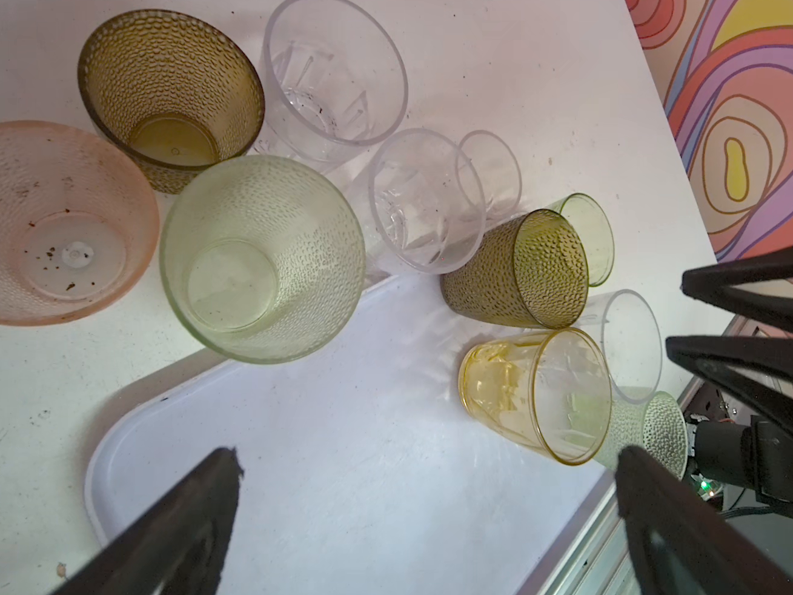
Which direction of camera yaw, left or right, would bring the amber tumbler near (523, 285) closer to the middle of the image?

right

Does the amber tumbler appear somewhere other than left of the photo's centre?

yes

